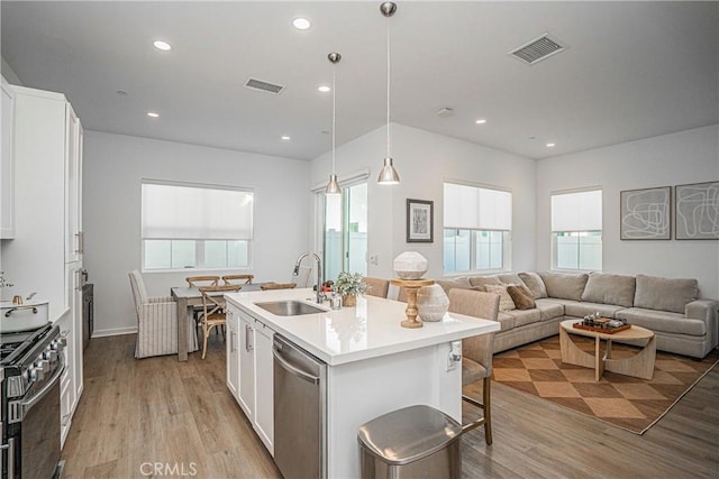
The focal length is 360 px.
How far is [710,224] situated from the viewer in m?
4.70

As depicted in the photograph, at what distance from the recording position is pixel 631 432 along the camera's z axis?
257cm

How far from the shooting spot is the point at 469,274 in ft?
18.5

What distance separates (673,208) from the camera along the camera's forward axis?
16.5 ft

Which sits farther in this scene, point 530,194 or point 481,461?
point 530,194

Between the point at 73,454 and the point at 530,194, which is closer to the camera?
the point at 73,454

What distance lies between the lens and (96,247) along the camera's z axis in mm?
5059

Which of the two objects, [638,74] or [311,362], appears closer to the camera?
[311,362]

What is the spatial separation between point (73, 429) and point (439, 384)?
260 centimetres

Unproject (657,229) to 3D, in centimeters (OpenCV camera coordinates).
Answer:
(426, -14, 517)

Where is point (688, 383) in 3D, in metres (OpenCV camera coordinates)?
(3.16, 1.38, 3.48)

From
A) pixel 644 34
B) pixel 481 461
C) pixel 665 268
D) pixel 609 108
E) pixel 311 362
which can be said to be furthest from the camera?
pixel 665 268

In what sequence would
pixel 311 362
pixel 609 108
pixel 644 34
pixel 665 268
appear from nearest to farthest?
pixel 311 362 → pixel 644 34 → pixel 609 108 → pixel 665 268

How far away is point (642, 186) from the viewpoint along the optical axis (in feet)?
17.4

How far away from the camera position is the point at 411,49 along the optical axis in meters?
2.86

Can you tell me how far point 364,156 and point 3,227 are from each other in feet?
12.6

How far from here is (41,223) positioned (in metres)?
2.36

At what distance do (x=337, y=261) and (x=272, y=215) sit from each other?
1480 mm

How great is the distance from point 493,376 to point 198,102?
4.26 metres

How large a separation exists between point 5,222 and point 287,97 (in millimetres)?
2560

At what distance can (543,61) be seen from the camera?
303 centimetres

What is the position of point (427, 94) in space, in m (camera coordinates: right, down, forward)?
(0.71, -1.50, 3.76)

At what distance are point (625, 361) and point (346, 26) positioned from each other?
4076 millimetres
